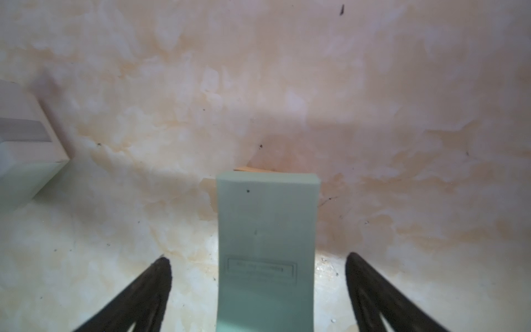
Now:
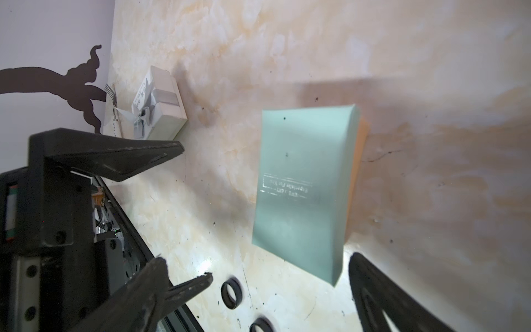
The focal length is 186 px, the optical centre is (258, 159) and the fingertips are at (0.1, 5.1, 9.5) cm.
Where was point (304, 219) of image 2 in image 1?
[283, 302]
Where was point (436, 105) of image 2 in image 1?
[358, 160]
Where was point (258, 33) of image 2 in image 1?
[181, 60]
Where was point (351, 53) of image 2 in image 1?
[290, 105]
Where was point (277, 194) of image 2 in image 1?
[247, 277]
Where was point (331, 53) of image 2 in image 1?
[271, 101]
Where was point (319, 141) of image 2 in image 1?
[291, 217]
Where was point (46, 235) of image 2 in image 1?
out of view
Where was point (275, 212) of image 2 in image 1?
[247, 299]
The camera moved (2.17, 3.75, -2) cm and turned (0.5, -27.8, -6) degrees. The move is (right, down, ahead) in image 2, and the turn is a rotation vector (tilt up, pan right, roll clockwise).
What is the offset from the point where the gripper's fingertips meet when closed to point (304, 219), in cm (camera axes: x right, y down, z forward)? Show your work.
Same point in image 1: (283, 302)
Lens distortion: small
Without the rotation = (283, 302) rotated by (-0.5, 27.8, 6) degrees = (370, 340)
Disparity in y = 340 − 219 = 121 px
Pixels from centre = 340 − 159 = 181 px
Depth = (focal length × move down − pixels from centre × move ahead) / disparity = (186 × 3.75 − 181 × (-2)) / 121 = (697.5 − (-362)) / 121 = 1059.5 / 121 = 8.8 cm
Right of the camera ≈ 2.2 cm
Down from the camera ≈ 2.6 cm
Offset = (right, down, depth) − fingertips = (2.2, 2.6, 8.8) − (0.1, 5.1, 9.5) = (2.1, -2.5, -0.7) cm
Is that point where the fingertips would close? no
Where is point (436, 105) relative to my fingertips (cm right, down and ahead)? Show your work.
Same point in image 1: (358, 160)
Lens distortion: small
Without the rotation = (358, 160) rotated by (-0.5, 27.8, 6) degrees = (533, 186)
Disparity in x = 533 − 436 = 97 px
Pixels from centre = 533 − 258 = 275 px
Depth = (focal length × move right − pixels from centre × move ahead) / disparity = (186 × 2.17 − 275 × (-2)) / 97 = (403.62 − (-550)) / 97 = 953.62 / 97 = 9.8 cm
Right of the camera ≈ 9.4 cm
Down from the camera ≈ -2.6 cm
Offset = (right, down, depth) − fingertips = (9.4, -2.6, 9.8) − (0.1, 5.1, 9.5) = (9.3, -7.7, 0.3) cm
Is that point where the fingertips would close? no
